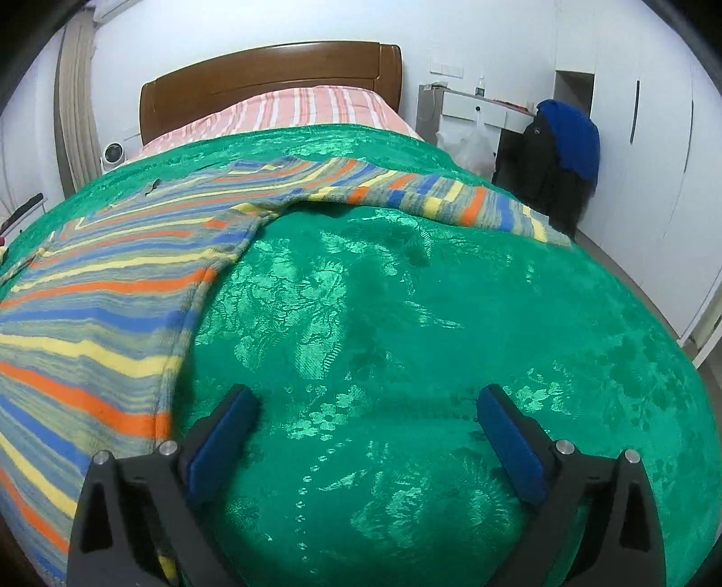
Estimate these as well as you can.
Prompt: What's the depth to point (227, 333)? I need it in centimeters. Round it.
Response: The depth is 11 cm.

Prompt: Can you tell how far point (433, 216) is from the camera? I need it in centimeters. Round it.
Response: Roughly 20 cm.

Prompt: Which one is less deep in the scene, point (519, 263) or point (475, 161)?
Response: Closer: point (519, 263)

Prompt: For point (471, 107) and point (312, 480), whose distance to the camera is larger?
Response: Looks like point (471, 107).

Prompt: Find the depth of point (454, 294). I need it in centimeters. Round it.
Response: The depth is 15 cm.

